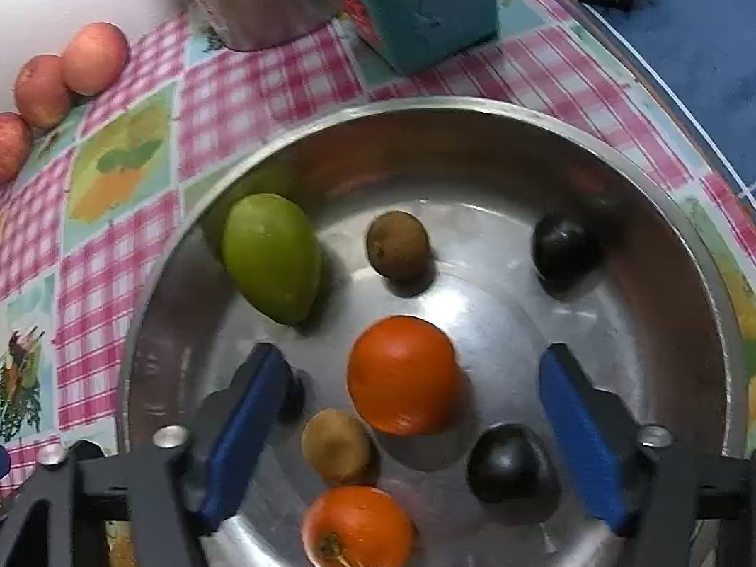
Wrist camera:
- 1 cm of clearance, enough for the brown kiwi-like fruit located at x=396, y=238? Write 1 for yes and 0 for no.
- 0
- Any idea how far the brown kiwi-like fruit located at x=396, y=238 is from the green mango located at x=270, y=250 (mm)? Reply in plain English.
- The Euclidean distance from the brown kiwi-like fruit located at x=396, y=238 to the green mango located at x=270, y=250 measures 48 mm.
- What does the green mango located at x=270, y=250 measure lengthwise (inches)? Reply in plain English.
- The true length of the green mango located at x=270, y=250, not its pixel size, is 2.1 in.
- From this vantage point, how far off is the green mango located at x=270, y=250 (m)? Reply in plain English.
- Looking through the camera, the green mango located at x=270, y=250 is about 0.158 m away.
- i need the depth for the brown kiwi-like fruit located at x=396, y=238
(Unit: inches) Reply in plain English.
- The camera is separated from the brown kiwi-like fruit located at x=396, y=238 by 6.3 in.
